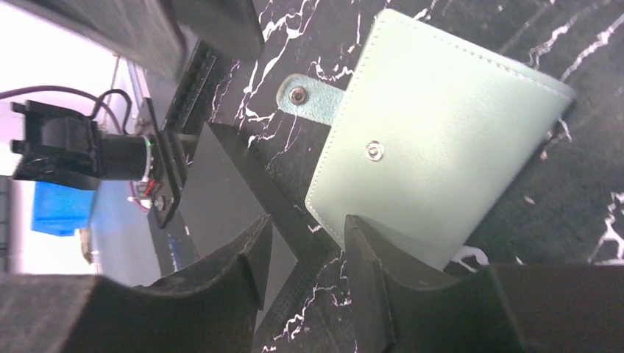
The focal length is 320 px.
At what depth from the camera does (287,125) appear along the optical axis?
233 millimetres

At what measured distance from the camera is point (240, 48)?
0.140 meters

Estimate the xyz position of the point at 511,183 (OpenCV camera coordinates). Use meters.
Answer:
(0.080, 0.001, 0.127)

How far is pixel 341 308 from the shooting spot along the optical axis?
19.3cm

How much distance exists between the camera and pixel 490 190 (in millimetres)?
116

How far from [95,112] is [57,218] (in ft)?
1.745

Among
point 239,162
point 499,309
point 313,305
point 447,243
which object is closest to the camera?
point 499,309

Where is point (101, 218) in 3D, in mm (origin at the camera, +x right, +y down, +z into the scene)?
(-492, 89, 737)

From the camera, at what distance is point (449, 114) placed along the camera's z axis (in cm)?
11.4

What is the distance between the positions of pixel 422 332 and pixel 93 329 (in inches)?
1.86

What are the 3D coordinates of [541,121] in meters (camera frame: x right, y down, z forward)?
(0.075, -0.019, 0.103)

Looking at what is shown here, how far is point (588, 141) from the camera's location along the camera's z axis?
110 mm

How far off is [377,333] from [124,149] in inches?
16.59

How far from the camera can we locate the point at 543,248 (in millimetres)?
119

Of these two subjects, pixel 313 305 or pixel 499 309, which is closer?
pixel 499 309

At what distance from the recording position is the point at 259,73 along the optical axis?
0.260 m

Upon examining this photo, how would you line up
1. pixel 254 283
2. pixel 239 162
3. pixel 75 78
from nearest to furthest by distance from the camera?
pixel 254 283
pixel 239 162
pixel 75 78

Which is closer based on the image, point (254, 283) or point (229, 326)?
point (229, 326)

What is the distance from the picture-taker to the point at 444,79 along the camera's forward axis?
113 millimetres

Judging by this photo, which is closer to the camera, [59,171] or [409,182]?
[409,182]

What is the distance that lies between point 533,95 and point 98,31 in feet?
0.453

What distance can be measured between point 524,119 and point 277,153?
0.167 meters
